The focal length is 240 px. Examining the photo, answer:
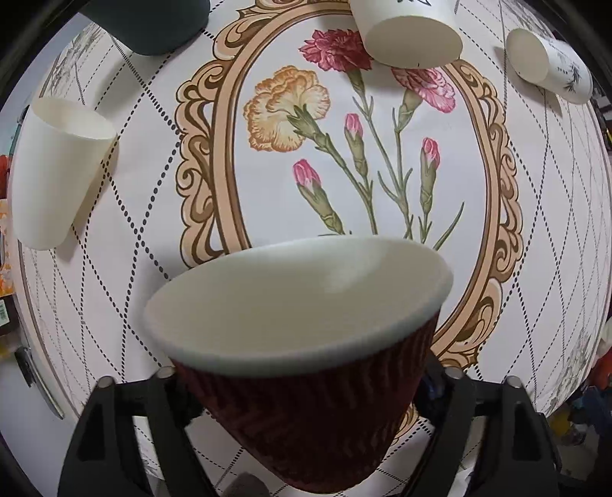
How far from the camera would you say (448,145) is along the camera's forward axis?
0.345ft

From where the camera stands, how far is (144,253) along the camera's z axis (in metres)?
0.137

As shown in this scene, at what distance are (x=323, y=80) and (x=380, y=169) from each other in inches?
2.53

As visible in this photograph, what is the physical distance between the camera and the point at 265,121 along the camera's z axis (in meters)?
0.116

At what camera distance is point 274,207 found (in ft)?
0.407

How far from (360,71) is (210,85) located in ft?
0.332

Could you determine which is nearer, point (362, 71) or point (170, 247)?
point (362, 71)

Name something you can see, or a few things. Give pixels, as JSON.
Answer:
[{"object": "printed white cup", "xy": [409, 34]}, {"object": "plain white cup", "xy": [57, 172]}, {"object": "dark green cup", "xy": [152, 23]}, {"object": "red cup", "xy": [306, 405]}]

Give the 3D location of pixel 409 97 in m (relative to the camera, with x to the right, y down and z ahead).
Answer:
(0.059, -0.095, 0.103)

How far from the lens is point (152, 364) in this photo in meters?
0.149

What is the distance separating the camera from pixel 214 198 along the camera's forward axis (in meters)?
0.129

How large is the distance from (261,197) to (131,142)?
12.6 centimetres

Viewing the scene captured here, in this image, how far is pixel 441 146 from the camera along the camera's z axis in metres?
0.106

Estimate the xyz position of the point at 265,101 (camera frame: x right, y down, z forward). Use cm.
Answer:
(-2.6, -9.3, 11.3)

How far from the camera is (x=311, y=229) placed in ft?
0.406

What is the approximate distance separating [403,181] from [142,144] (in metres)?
0.181

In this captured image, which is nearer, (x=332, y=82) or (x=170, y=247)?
(x=332, y=82)

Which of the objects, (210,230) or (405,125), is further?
(210,230)
